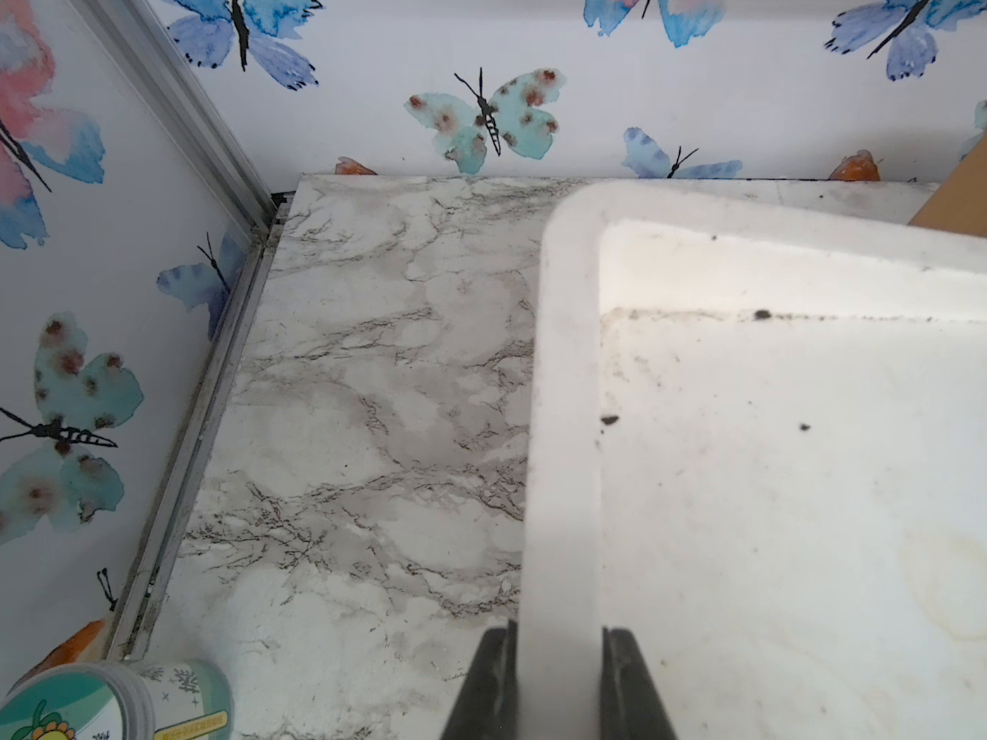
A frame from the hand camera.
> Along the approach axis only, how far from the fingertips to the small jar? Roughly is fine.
7 cm
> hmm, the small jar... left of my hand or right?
left
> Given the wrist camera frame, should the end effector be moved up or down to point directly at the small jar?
down
